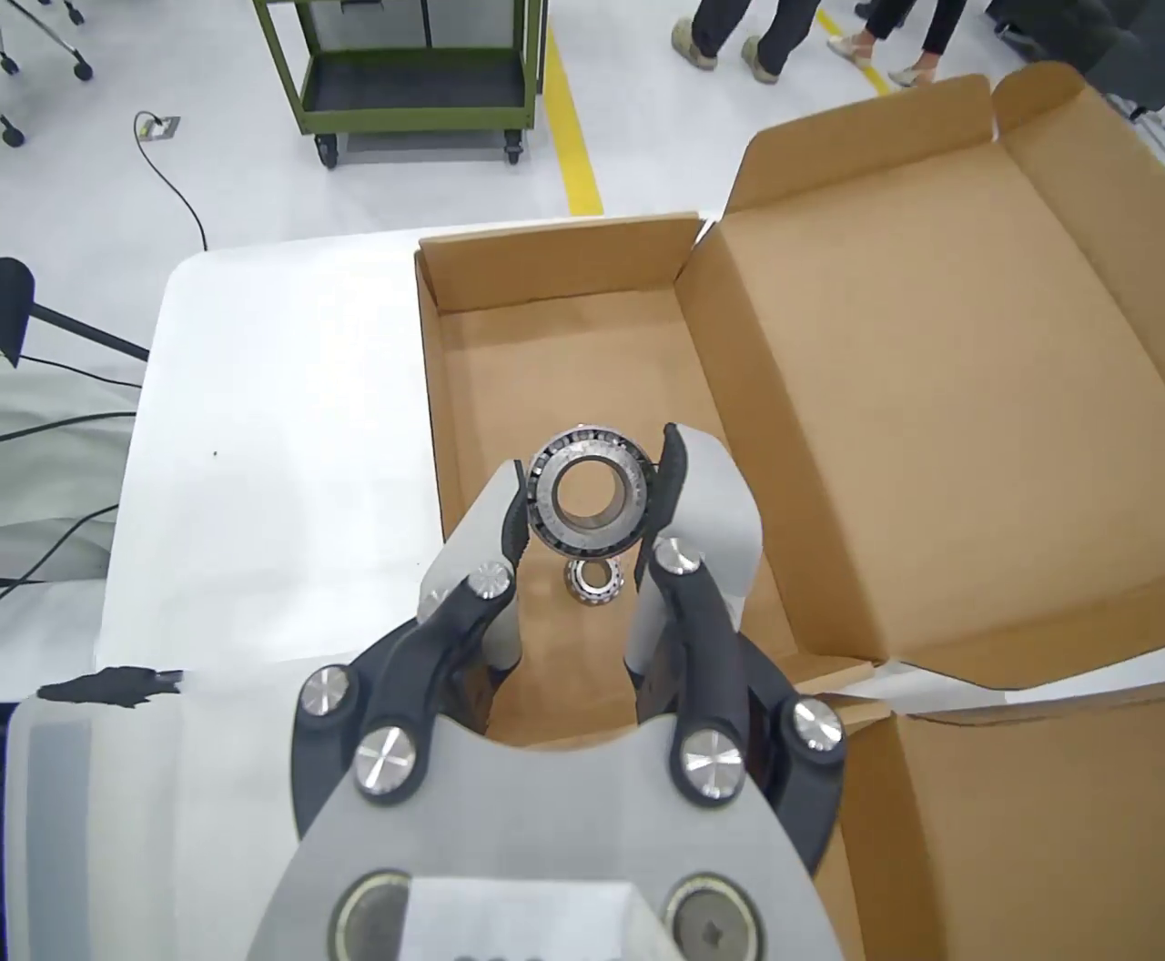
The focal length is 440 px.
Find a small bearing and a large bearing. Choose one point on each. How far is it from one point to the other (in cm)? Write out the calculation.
Small bearing: pixel (584, 591), depth ≈ 26.8 cm
Large bearing: pixel (601, 535), depth ≈ 12.2 cm
Gap in the image plane ≈ 5.9 cm
Depth gap = 26.8 - 12.2 = 14.6 cm
Straight-line distance = sqrt(gap in the image plane^2 + depth gap^2) = sqrt(5.9^2 + 14.6^2) = 15.7 cm
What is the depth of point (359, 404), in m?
0.325
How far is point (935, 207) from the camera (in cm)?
27.2
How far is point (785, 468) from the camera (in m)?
0.271
